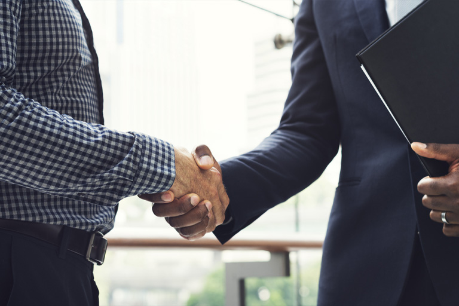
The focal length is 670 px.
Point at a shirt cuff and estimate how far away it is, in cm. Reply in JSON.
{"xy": [154, 167], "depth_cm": 108.8}
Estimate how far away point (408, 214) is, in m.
1.216
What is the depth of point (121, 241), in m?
1.509
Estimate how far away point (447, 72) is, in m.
1.089
